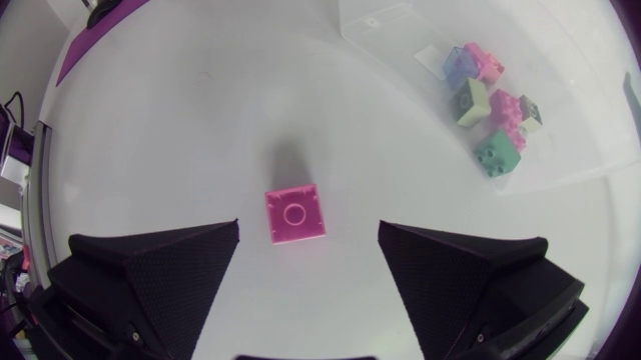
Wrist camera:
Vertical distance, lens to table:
15.5 centimeters.
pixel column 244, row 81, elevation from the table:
0.0 centimeters.
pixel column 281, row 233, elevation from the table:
2.2 centimeters.
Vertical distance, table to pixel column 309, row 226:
2.2 centimeters.
